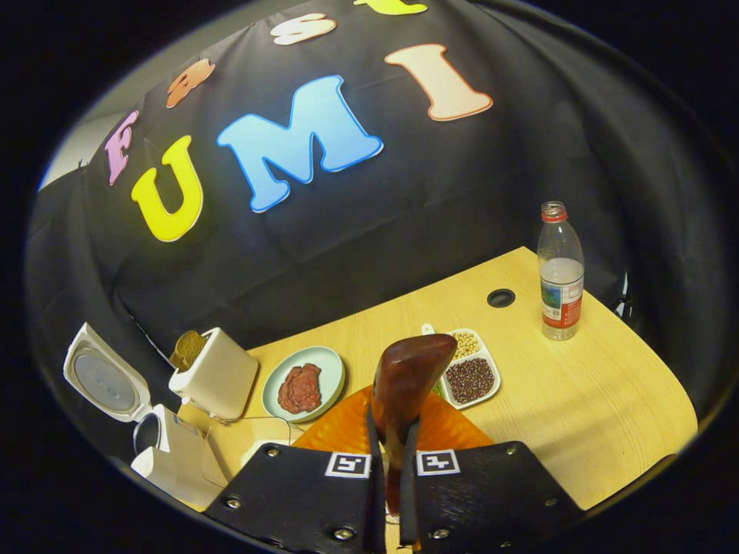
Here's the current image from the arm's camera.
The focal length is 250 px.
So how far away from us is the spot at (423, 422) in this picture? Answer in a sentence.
Seen from the camera, the spot at (423, 422) lies at a depth of 9.3 cm.
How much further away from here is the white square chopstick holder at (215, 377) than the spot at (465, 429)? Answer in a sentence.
The white square chopstick holder at (215, 377) is more remote from the camera than the spot at (465, 429) by 32.7 cm.
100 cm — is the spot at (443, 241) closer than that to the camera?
yes
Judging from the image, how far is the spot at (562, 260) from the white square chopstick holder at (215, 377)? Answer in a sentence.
The white square chopstick holder at (215, 377) lies at a distance from the spot at (562, 260) of about 63.5 cm.
